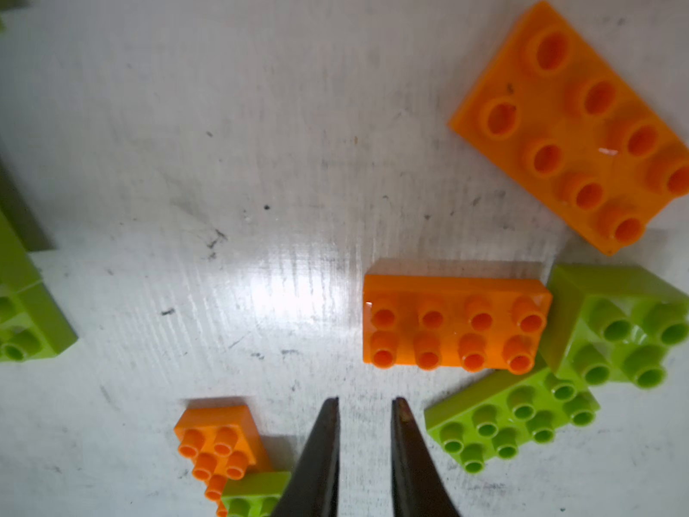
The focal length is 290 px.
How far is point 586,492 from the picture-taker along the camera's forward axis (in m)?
0.16

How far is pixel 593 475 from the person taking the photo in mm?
151

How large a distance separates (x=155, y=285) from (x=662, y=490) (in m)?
0.28

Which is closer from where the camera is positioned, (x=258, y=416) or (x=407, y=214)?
(x=407, y=214)

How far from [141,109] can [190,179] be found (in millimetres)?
23

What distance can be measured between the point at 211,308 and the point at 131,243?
0.121 feet

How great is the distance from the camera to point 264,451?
0.15 metres

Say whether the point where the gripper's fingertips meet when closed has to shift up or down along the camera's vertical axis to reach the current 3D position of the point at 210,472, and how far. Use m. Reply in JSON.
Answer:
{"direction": "down", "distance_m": 0.044}

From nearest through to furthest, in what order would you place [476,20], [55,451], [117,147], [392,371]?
[476,20] < [117,147] < [392,371] < [55,451]

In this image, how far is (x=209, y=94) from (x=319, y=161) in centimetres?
3.9

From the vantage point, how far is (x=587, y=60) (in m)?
0.07

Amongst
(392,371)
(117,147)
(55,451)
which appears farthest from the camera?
(55,451)

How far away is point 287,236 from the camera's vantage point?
0.11 meters

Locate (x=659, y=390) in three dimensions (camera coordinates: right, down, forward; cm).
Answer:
(14.7, 5.7, 12.6)

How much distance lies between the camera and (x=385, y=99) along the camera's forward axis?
8.9 centimetres

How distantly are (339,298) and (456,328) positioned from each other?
4.6cm

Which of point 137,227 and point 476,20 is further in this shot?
point 137,227

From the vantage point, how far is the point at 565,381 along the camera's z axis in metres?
0.10

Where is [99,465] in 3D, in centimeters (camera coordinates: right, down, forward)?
(-13.4, 10.7, 16.9)

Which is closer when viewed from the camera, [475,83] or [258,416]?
[475,83]

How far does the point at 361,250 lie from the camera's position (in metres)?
0.11

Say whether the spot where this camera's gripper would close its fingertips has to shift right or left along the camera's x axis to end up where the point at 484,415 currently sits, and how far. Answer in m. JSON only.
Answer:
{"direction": "right", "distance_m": 0.053}

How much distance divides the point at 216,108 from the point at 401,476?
11.2 centimetres

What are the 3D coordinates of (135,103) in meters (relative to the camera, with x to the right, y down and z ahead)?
(-0.066, -0.046, 0.095)

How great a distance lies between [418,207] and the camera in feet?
0.33

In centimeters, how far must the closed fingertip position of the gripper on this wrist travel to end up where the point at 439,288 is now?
4.8

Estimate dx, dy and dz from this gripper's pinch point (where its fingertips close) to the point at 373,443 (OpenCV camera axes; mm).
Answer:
(9, 40, 55)
